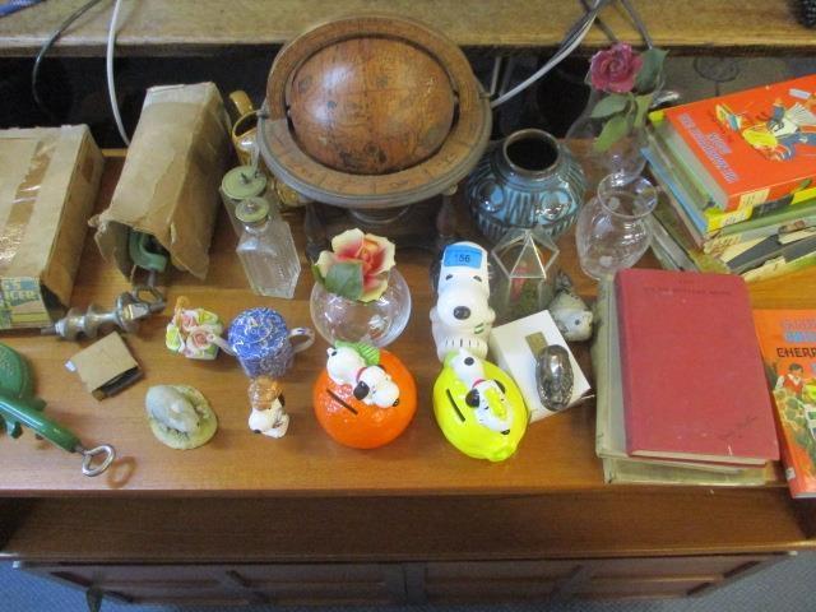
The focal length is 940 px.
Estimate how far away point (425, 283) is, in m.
1.12
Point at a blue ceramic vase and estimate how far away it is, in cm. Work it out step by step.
Location: (525, 186)
Opposite edges: (468, 202), (582, 171)
Size in pixels = sqrt((582 - 468)**2 + (202 - 171)**2) = 118 px
True size ~ 13.3 cm
Depth = focal length * true size / size in pixels = 940 * 13.3 / 118 = 105.9 cm
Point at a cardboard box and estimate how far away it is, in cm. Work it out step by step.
Location: (171, 177)
Opposite edges: (128, 274), (199, 83)
Size in pixels = sqrt((199 - 128)**2 + (274 - 83)**2) = 204 px
True size ~ 23.5 cm
Depth = focal length * true size / size in pixels = 940 * 23.5 / 204 = 108.3 cm
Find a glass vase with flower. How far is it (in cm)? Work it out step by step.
Location: (616, 112)
Opposite edges: (593, 190), (634, 51)
Size in pixels = sqrt((634 - 593)**2 + (190 - 51)**2) = 145 px
True size ~ 16.5 cm
Depth = focal length * true size / size in pixels = 940 * 16.5 / 145 = 107.0 cm
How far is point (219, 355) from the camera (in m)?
1.06
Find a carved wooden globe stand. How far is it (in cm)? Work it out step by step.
Location: (374, 128)
Opposite edges: (320, 26), (437, 245)
Size in pixels = sqrt((437 - 320)**2 + (245 - 26)**2) = 248 px
True size ~ 25.6 cm
Depth = focal length * true size / size in pixels = 940 * 25.6 / 248 = 97.0 cm
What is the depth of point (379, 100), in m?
0.94
